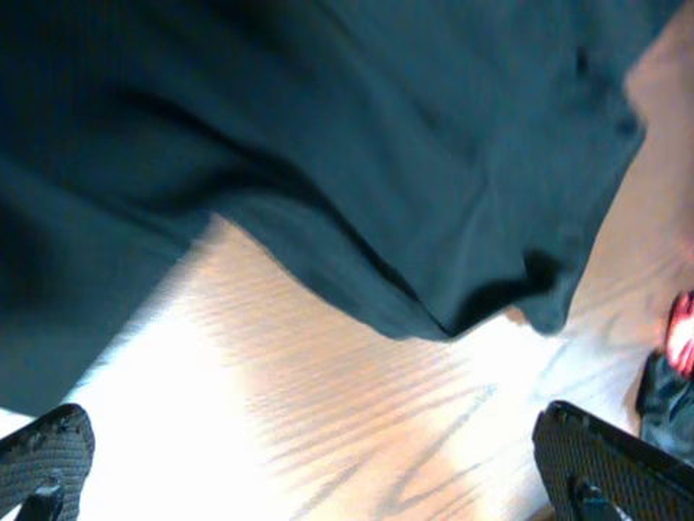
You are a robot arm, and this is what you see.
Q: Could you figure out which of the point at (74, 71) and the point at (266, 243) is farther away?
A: the point at (266, 243)
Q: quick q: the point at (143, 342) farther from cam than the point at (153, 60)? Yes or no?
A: yes
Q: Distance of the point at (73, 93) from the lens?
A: 124 mm
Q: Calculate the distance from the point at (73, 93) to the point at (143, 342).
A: 81 mm
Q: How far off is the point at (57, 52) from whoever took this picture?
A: 120 mm
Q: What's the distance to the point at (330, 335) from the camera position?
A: 208 mm
